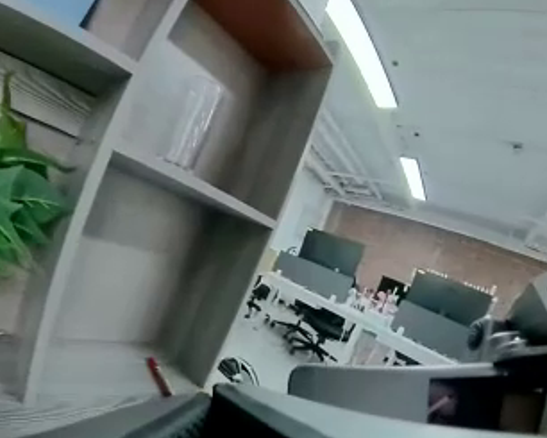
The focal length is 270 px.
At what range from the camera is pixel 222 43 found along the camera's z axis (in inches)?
15.50

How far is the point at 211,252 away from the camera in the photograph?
428 millimetres

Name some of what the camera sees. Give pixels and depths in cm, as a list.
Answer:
- red pen (156, 376): 32.1 cm

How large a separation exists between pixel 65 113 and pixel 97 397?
0.332m

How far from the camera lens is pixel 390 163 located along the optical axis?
157.58 inches

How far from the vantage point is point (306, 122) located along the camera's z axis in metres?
0.409

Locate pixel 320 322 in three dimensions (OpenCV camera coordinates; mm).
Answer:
(554, 1129, 2904)

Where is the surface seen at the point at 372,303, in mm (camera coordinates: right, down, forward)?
(865, 693, 2257)

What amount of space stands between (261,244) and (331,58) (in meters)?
0.306

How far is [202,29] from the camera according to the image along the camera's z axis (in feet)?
1.184

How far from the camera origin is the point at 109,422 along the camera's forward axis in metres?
0.053

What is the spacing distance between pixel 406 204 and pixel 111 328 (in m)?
5.064

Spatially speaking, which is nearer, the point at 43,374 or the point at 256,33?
the point at 43,374

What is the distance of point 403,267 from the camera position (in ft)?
15.040

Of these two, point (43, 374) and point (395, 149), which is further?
point (395, 149)

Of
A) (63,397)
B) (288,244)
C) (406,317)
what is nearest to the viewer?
(63,397)

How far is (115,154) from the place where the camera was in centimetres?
20.6

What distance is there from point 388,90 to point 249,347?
258.4 centimetres
